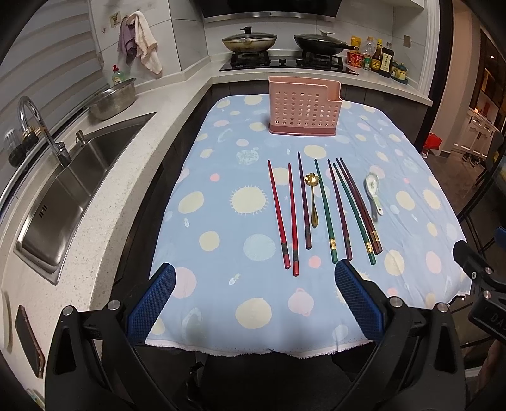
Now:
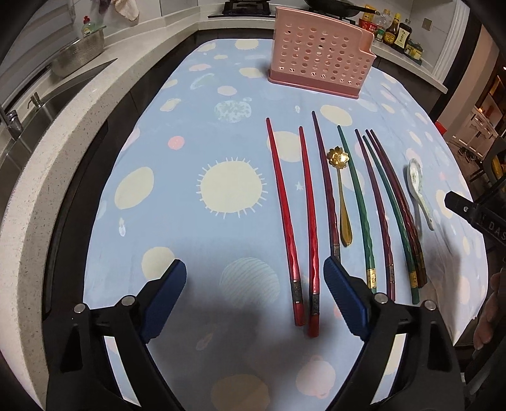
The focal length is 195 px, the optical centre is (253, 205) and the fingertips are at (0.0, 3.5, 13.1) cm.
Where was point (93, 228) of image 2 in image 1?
[161, 226]
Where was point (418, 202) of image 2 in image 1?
[372, 200]
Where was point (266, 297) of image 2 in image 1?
[268, 254]
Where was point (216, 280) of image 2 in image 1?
[241, 246]
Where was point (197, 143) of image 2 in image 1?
[227, 177]
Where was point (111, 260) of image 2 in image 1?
[179, 241]
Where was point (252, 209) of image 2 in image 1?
[260, 211]
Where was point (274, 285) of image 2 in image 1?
[272, 247]
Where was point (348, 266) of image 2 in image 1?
[316, 237]
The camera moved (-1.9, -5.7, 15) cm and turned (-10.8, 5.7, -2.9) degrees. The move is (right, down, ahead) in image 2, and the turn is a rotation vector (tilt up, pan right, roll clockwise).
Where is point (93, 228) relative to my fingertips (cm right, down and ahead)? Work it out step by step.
In image 1: (161, 226)
Lens distortion: too large to triangulate
Depth ≈ 16.2 cm
Right of the camera ≈ -17.9 cm
Down from the camera ≈ 2.6 cm
From the fingertips = (right, down, depth) - fingertips = (-17.9, 2.6, 16.2) - (0.0, 3.5, 13.1) = (-17.9, -0.9, 3.1) cm
Between the fingers? no
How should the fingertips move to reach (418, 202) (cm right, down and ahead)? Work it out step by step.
In image 1: (372, 200)
Lens distortion: too large to triangulate
Depth ≈ 19.0 cm
Right of the camera ≈ 22.0 cm
Down from the camera ≈ -0.4 cm
From the fingertips = (right, down, depth) - fingertips = (22.0, -0.4, 19.0) - (0.0, 3.5, 13.1) = (22.0, -3.9, 5.9) cm
Between the fingers? no
